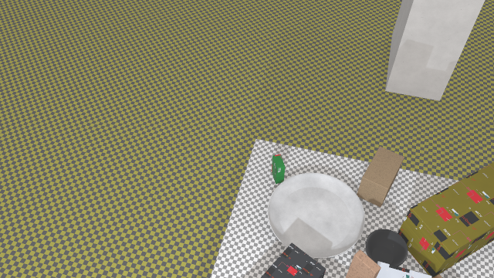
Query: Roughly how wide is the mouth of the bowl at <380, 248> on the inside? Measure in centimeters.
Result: 8.3
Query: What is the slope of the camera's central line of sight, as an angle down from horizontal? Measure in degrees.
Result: 51
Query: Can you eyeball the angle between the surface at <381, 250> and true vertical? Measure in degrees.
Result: 89
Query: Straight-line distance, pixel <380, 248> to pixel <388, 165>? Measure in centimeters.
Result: 18.3
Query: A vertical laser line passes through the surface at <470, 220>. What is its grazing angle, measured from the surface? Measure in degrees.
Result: 90
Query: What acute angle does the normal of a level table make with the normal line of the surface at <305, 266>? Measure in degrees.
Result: 0
